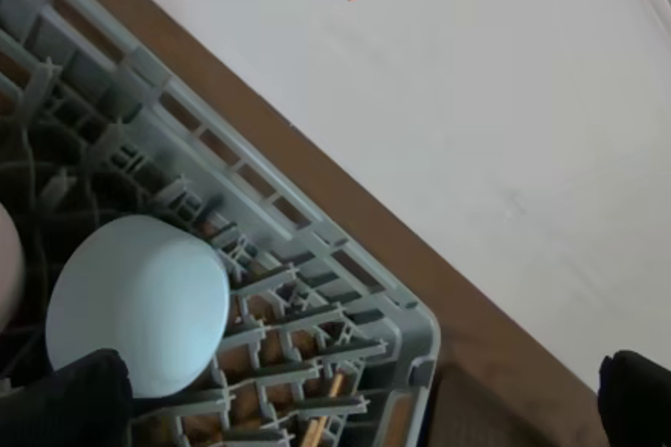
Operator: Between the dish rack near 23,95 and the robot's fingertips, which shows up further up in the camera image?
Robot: The dish rack near 23,95 is further up in the camera image.
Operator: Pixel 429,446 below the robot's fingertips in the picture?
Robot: Yes.
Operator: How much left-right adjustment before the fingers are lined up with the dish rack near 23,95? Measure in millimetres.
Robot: Estimate: 233mm to the left.
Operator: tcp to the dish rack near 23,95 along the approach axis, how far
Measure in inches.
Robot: The dish rack near 23,95: 10.5in.
